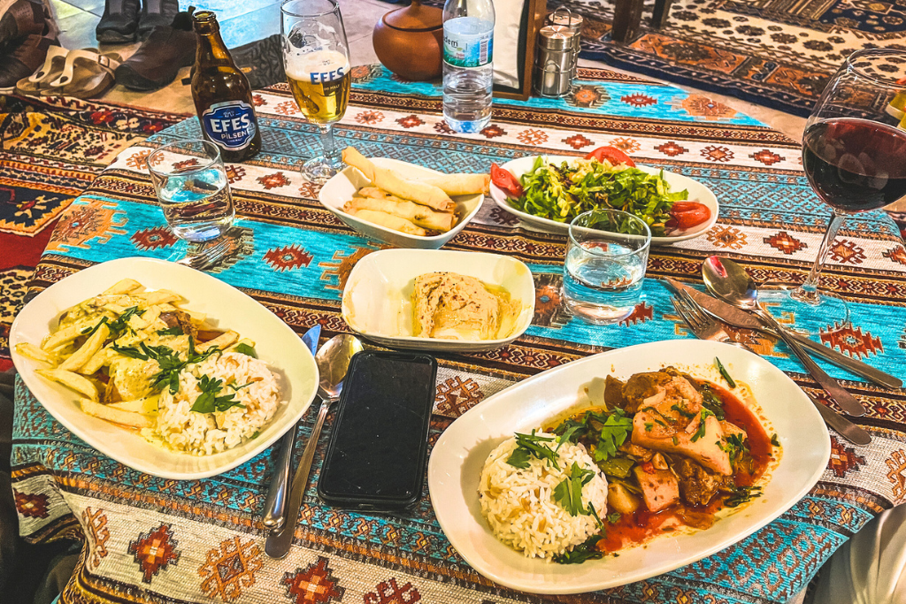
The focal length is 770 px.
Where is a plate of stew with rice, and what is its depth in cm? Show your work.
Pixel: (625, 465)
Endpoints: (437, 512), (820, 416)
Span in pixels = √((820 − 437)² + (512 − 416)²) = 395 px
True span ≈ 28.0 cm
Depth = focal length × true span ÷ span in pixels = 770 × 28.0 ÷ 395 = 54.6 cm
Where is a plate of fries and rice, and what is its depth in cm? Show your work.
Pixel: (162, 367)
Endpoints: (12, 329), (309, 402)
Span in pixels = √((309 − 12)² + (402 − 329)²) = 306 px
True span ≈ 24.0 cm
Depth = focal length × true span ÷ span in pixels = 770 × 24.0 ÷ 306 = 60.4 cm
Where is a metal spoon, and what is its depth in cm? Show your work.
Pixel: (328, 394)
Endpoints: (275, 558), (346, 333)
Span in pixels = √((346 − 275)² + (558 − 333)²) = 236 px
True span ≈ 18.9 cm
Depth = focal length × true span ÷ span in pixels = 770 × 18.9 ÷ 236 = 61.7 cm
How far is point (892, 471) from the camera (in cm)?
58.0
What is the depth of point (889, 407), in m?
0.619
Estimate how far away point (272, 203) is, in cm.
85.3
